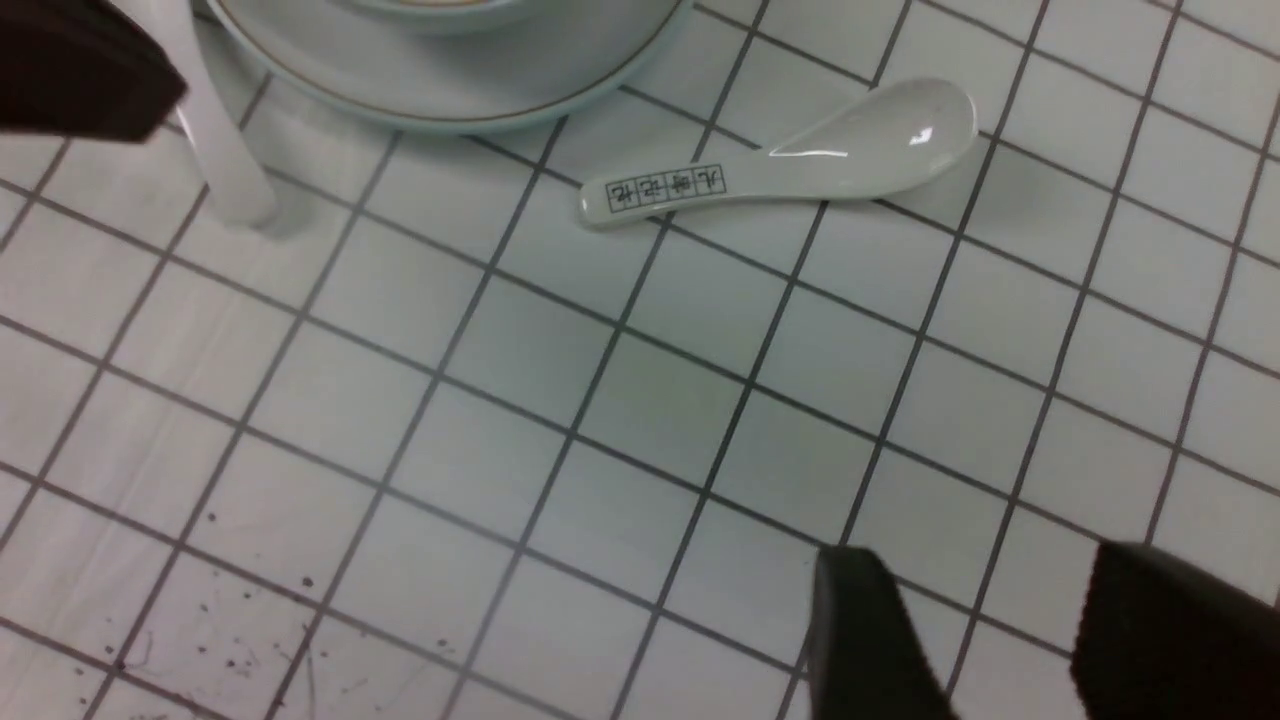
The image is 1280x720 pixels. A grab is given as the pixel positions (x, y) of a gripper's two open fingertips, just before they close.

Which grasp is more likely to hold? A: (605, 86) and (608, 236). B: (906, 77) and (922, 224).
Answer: B

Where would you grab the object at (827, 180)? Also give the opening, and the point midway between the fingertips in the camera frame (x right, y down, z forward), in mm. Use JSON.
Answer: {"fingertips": [[824, 57], [860, 261]], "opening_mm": 76, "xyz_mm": [64, -77, 320]}

